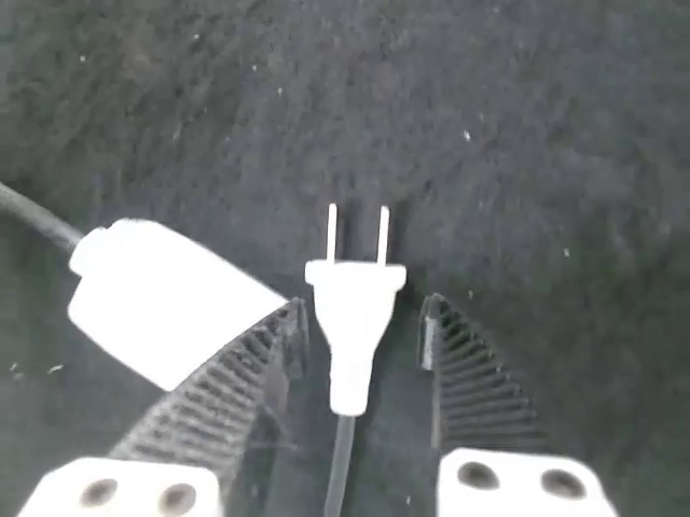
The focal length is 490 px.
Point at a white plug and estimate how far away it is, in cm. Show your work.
Position in the image: (353, 291)
Opposite edges: (314, 296), (389, 319)
Size in pixels = sqrt((389 - 314)^2 + (319 - 296)^2) = 78 px
Physical size ≈ 1.9 cm
Depth = focal length * physical size / size in pixels = 490 * 1.9 / 78 = 11.9 cm
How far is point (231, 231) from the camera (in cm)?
13.2
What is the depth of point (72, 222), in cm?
13.7
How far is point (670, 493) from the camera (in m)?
0.13
